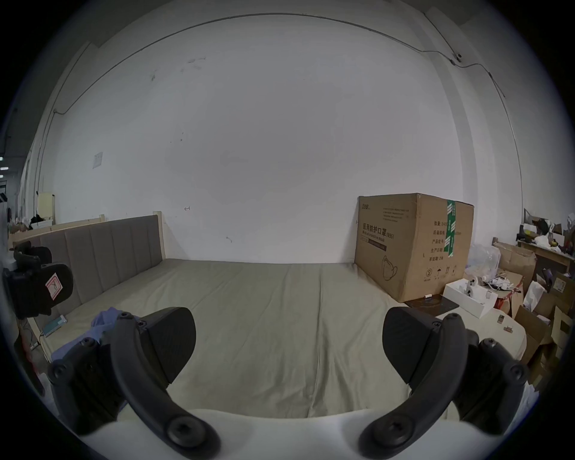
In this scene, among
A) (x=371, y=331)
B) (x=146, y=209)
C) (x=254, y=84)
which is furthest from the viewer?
(x=146, y=209)

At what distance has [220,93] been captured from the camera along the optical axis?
1.00 meters

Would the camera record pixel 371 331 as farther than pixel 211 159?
No

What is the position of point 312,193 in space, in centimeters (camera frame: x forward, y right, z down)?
(114.7, 17.3, -25.3)

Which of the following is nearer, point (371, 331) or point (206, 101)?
point (371, 331)

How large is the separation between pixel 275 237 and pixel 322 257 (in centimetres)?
37.0

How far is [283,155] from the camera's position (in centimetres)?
110.1

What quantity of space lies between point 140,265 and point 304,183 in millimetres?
1259

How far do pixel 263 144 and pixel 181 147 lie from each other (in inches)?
25.77

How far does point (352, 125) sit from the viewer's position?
1.07 meters

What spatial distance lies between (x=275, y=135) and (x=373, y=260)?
1.05 metres

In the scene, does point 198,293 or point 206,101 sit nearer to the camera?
point 198,293

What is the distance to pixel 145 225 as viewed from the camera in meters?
0.91

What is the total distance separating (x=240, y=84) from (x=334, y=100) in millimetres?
757

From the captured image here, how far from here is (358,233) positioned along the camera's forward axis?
1.17 metres

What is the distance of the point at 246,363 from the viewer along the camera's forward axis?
358 millimetres

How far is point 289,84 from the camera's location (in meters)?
1.01

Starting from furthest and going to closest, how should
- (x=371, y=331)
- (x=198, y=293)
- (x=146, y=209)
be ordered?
1. (x=146, y=209)
2. (x=198, y=293)
3. (x=371, y=331)

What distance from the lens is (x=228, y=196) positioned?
3.700ft

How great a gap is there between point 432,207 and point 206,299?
1077 millimetres

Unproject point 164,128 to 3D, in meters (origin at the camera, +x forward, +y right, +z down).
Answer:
(1.015, -1.027, -0.851)

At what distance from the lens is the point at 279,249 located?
1195mm

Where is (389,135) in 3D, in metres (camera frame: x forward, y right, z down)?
(1.067, 0.820, -0.757)
